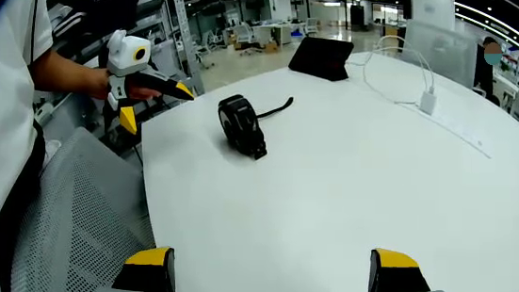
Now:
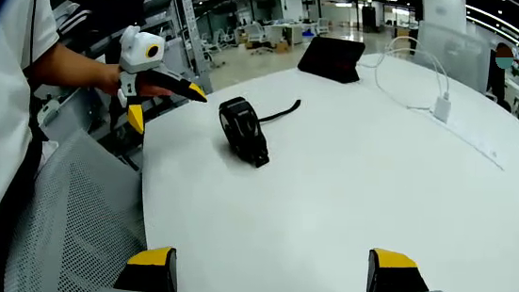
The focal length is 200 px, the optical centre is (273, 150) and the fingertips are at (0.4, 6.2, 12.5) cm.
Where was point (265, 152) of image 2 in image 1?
[263, 145]
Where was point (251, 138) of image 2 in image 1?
[250, 133]
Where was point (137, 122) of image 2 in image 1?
[130, 124]
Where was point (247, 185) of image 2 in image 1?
[247, 176]
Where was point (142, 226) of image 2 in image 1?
[147, 221]
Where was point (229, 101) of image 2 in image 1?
[228, 98]
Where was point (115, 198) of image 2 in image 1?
[118, 195]
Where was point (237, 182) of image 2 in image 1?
[235, 177]
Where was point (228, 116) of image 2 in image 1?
[228, 112]
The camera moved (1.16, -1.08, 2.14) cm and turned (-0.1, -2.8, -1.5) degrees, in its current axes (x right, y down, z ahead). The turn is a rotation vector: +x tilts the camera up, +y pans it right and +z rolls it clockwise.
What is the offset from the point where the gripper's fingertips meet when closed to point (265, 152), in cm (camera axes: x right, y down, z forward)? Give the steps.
In image 1: (263, 145)
Lens distortion: small
Corrected for the turn = (263, 145) rotated by (0.1, 2.8, 1.5) degrees = (273, 145)
Parallax in x = 273 - 265 = 8 px, too small to triangulate
Estimated depth ≈ 29.8 cm
Right of the camera = (x - centre x) · depth / focal length = (265 - 273) · 29.8 / 200 = -1.2 cm
Down from the camera = (y - centre y) · depth / focal length = (152 - 150) · 29.8 / 200 = 0.3 cm
Offset = (right, down, depth) - fingertips = (-1.2, 0.3, 29.8) - (0.4, 6.2, 12.5) = (-1.6, -5.9, 17.3) cm
Between the fingers? no
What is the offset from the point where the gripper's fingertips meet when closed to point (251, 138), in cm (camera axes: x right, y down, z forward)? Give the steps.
In image 1: (250, 133)
Lens distortion: small
Corrected for the turn = (250, 133) rotated by (0.1, 2.8, 1.5) degrees = (260, 132)
Parallax in x = 260 - 251 = 9 px, too small to triangulate
Estimated depth ≈ 28.7 cm
Right of the camera = (x - centre x) · depth / focal length = (251 - 273) · 28.7 / 200 = -3.2 cm
Down from the camera = (y - centre y) · depth / focal length = (138 - 150) · 28.7 / 200 = -1.7 cm
Offset = (right, down, depth) - fingertips = (-3.2, -1.7, 28.7) - (0.4, 6.2, 12.5) = (-3.6, -7.9, 16.2) cm
Between the fingers? no
